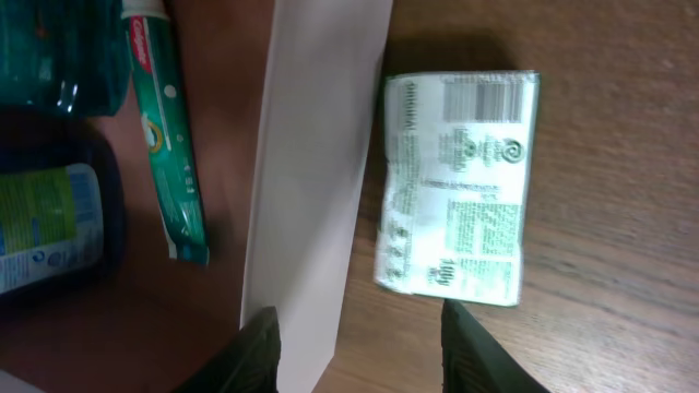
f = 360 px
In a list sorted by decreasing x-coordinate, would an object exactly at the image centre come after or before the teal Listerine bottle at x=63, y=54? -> Before
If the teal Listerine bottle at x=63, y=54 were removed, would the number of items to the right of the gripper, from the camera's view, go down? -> No
